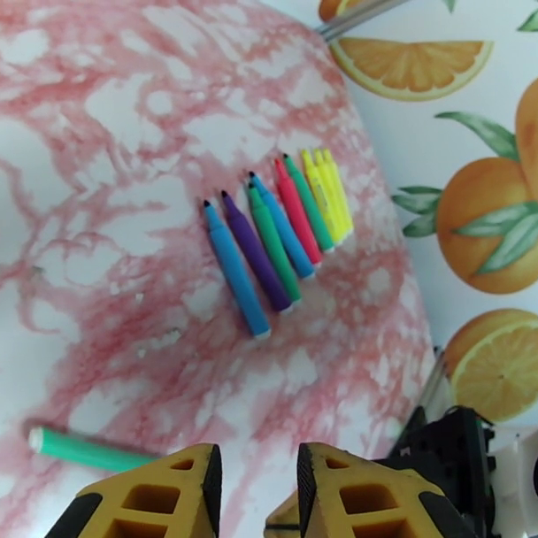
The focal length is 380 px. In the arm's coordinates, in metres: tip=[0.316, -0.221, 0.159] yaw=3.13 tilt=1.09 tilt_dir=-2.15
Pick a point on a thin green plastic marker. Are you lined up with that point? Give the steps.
Thin green plastic marker: pixel (52, 443)
Going straight down, the gripper lands at: (77, 419)
Gap right in the picture ≈ -0.019 m
Gap up in the picture ≈ -0.015 m
Picture right, in the arm's axes = (cos(yaw), sin(yaw)) = (cos(3.13), sin(3.13)) = (-1.000, 0.012)
Picture up, in the arm's axes = (-sin(yaw), cos(yaw)) = (-0.012, -1.000)
Move = gap right × picture right + gap up × picture up = -0.019 × (-1.000, 0.012) + (-0.015) × (-0.012, -1.000) = (0.019, 0.015) m
Target = tip + move = (0.316, -0.221) + (0.019, 0.015) = (0.335, -0.206) m
Length of the move = √(0.019² + 0.015²) = 0.024 m
Lined up (within 0.02 m)? 0.024 ≥ 0.02, so no
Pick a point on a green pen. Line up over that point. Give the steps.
Green pen: pixel (316, 219)
Going straight down, the gripper lands at: (77, 419)
Gap right in the picture ≈ 0.228 m
Gap up in the picture ≈ 0.216 m
Picture right, in the arm's axes = (cos(yaw), sin(yaw)) = (cos(3.13), sin(3.13)) = (-1.000, 0.012)
Picture up, in the arm's axes = (-sin(yaw), cos(yaw)) = (-0.012, -1.000)
Move = gap right × picture right + gap up × picture up = 0.228 × (-1.000, 0.012) + 0.216 × (-0.012, -1.000) = (-0.231, -0.213) m
Target = tip + move = (0.316, -0.221) + (-0.231, -0.213) = (0.085, -0.434) m
Length of the move = √((-0.231)² + (-0.213)²) = 0.314 m
Lined up before the move (within 0.02 m)? 0.314 ≥ 0.02, so no
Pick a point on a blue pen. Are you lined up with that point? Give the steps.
Blue pen: pixel (225, 249)
Going straight down, the gripper lands at: (77, 419)
Gap right in the picture ≈ 0.102 m
Gap up in the picture ≈ 0.139 m
Picture right, in the arm's axes = (cos(yaw), sin(yaw)) = (cos(3.13), sin(3.13)) = (-1.000, 0.012)
Picture up, in the arm's axes = (-sin(yaw), cos(yaw)) = (-0.012, -1.000)
Move = gap right × picture right + gap up × picture up = 0.102 × (-1.000, 0.012) + 0.139 × (-0.012, -1.000) = (-0.104, -0.138) m
Target = tip + move = (0.316, -0.221) + (-0.104, -0.138) = (0.212, -0.359) m
Length of the move = √((-0.104)² + (-0.138)²) = 0.173 m
Lined up (within 0.02 m)? 0.173 ≥ 0.02, so no
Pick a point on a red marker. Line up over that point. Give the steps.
Red marker: pixel (286, 188)
Going straight down, the gripper lands at: (77, 419)
Gap right in the picture ≈ 0.179 m
Gap up in the picture ≈ 0.234 m
Picture right, in the arm's axes = (cos(yaw), sin(yaw)) = (cos(3.13), sin(3.13)) = (-1.000, 0.012)
Picture up, in the arm's axes = (-sin(yaw), cos(yaw)) = (-0.012, -1.000)
Move = gap right × picture right + gap up × picture up = 0.179 × (-1.000, 0.012) + 0.234 × (-0.012, -1.000) = (-0.182, -0.232) m
Target = tip + move = (0.316, -0.221) + (-0.182, -0.232) = (0.134, -0.453) m
Length of the move = √((-0.182)² + (-0.232)²) = 0.295 m
Lined up before the move (within 0.02 m)? 0.295 ≥ 0.02, so no
